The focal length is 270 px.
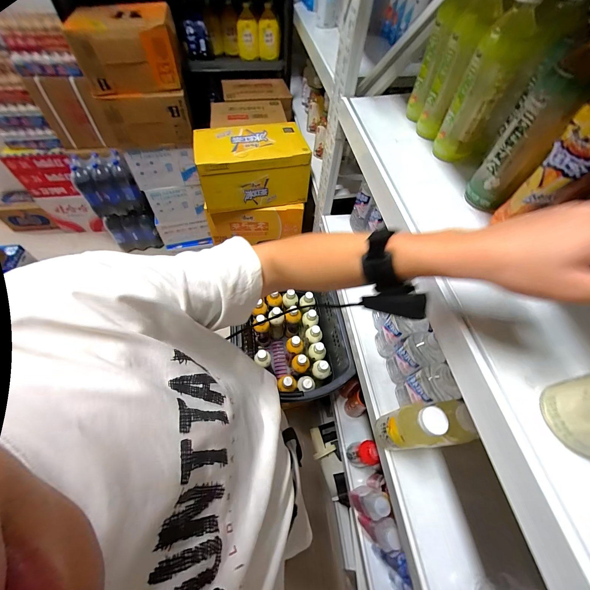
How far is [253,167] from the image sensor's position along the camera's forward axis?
922 millimetres

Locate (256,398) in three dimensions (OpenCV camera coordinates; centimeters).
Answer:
(-5.8, 15.3, 40.1)

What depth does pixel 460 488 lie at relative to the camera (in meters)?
0.569

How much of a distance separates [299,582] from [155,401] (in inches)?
57.90

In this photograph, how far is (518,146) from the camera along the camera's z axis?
0.350 meters

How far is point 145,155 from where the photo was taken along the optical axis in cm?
125.2

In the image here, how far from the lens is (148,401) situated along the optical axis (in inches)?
7.98

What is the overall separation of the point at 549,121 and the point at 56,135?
7.140 ft

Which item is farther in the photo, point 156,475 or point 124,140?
point 124,140

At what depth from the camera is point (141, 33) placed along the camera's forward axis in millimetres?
905

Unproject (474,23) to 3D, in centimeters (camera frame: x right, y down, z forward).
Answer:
(26.6, -40.6, 39.8)

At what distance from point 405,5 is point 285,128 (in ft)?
1.626

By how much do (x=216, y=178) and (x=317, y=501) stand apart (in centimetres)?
143.4

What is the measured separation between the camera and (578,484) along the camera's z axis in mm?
248

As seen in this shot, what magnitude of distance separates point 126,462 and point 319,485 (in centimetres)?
136.0

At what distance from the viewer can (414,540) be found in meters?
0.505

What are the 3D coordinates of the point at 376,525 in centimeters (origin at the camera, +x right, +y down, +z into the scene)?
(21.1, 60.0, 71.6)

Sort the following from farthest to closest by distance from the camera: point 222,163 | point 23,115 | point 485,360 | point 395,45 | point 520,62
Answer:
point 23,115 → point 222,163 → point 395,45 → point 520,62 → point 485,360

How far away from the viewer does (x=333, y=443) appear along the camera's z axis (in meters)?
1.134

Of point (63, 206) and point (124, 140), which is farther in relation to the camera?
point (63, 206)

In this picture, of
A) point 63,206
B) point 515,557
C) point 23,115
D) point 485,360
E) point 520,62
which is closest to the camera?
point 485,360

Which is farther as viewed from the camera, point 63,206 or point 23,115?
point 63,206

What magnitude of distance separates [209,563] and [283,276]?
273 mm
